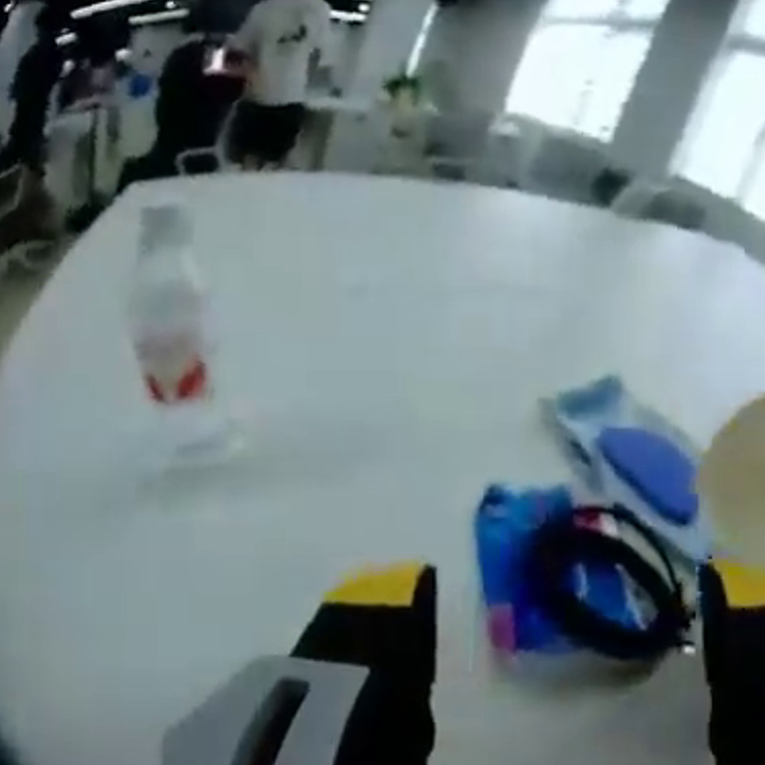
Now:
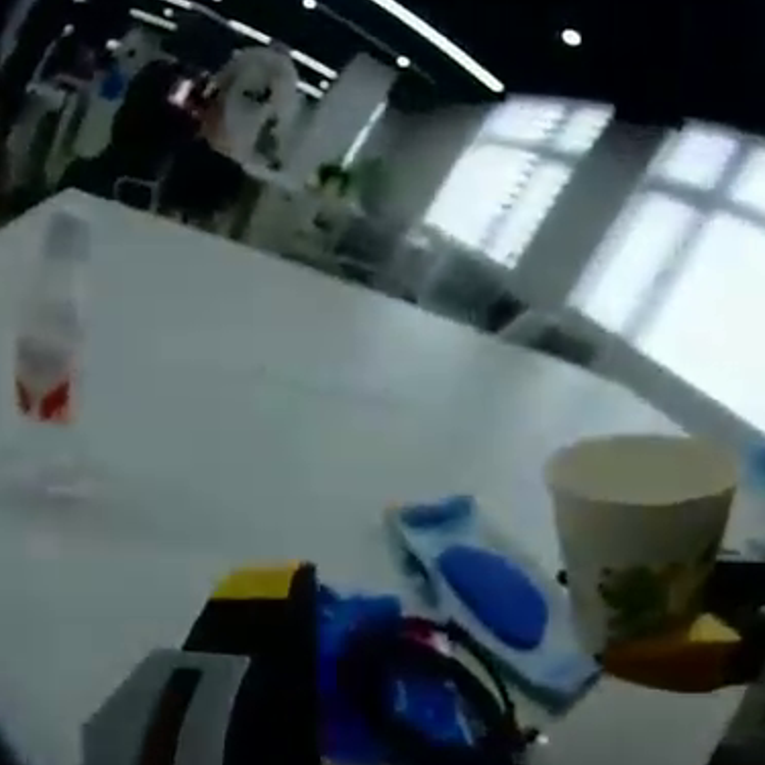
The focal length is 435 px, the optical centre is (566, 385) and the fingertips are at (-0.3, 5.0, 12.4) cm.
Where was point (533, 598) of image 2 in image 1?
[688, 472]
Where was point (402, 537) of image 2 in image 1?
[562, 426]
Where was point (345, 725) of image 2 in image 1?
[533, 619]
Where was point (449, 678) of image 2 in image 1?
[619, 561]
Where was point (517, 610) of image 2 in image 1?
[675, 486]
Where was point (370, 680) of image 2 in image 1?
[553, 570]
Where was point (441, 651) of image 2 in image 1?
[609, 534]
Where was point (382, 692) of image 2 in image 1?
[566, 580]
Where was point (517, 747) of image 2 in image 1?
[683, 624]
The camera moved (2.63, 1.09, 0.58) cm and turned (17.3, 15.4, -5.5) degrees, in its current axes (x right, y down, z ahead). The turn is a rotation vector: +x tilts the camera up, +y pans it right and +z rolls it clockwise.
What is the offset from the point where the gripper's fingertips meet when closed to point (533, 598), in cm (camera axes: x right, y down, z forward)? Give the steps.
In image 1: (688, 472)
Lens distortion: too large to triangulate
Depth by eye: about 34.1 cm
Right of the camera: about -2.8 cm
Down from the camera: about 18.4 cm
Offset = (right, down, depth) - fingertips = (-2.8, 18.4, 34.1) - (-0.3, 5.0, 12.4) = (-2.5, 13.4, 21.7) cm
Would the fingertips close on that exact spot? no
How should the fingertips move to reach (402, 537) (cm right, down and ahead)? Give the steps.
In image 1: (562, 426)
Lens distortion: too large to triangulate
Depth by eye: about 32.4 cm
Right of the camera: about -13.5 cm
Down from the camera: about 12.5 cm
Offset = (right, down, depth) - fingertips = (-13.5, 12.5, 32.4) - (-0.3, 5.0, 12.4) = (-13.2, 7.5, 20.0) cm
Would the fingertips close on that exact spot? no
